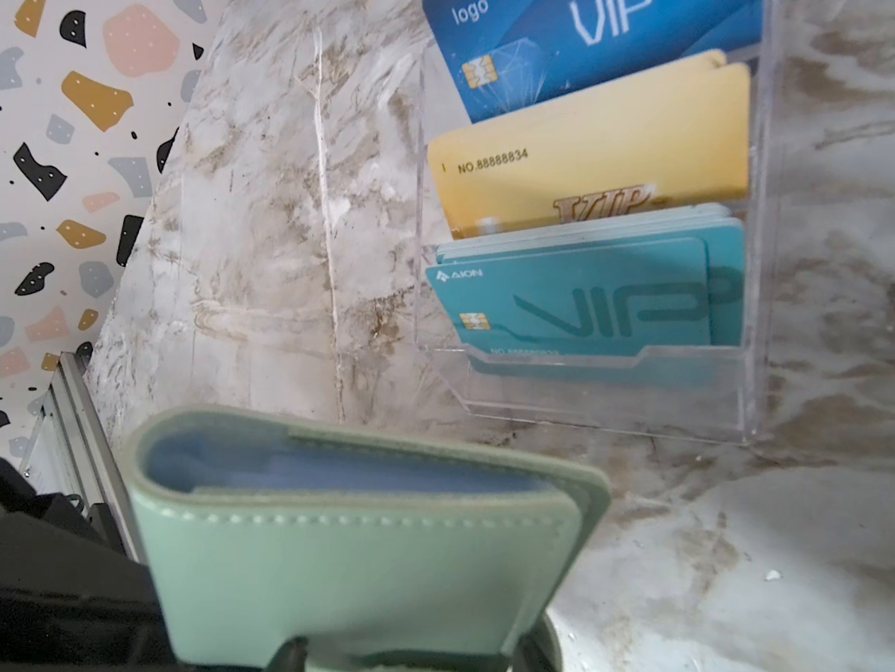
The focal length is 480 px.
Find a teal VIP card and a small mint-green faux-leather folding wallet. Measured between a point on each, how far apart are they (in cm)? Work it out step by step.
Teal VIP card: at (613, 298), depth ~ 14.1 cm
Small mint-green faux-leather folding wallet: at (396, 549), depth ~ 7.5 cm
Offset across the image ~ 8.0 cm
Depth offset = 14.1 - 7.5 = 6.6 cm
Total distance = sqrt(offset across the image**2 + depth offset**2) = sqrt(8.0**2 + 6.6**2) = 10.4 cm
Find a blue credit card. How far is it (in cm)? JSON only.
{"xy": [538, 35], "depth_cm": 14.5}
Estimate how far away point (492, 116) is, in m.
0.172
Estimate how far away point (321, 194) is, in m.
0.294
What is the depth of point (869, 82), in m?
0.143
